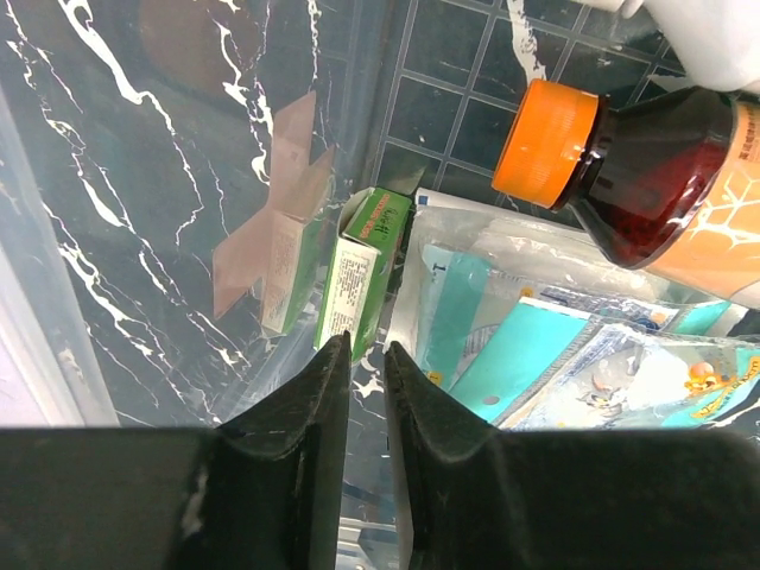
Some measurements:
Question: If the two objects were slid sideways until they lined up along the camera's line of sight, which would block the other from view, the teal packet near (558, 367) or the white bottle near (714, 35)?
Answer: the white bottle

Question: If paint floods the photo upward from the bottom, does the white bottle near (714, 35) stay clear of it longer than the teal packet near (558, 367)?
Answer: yes

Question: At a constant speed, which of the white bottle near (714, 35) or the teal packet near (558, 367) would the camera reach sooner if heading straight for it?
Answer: the white bottle

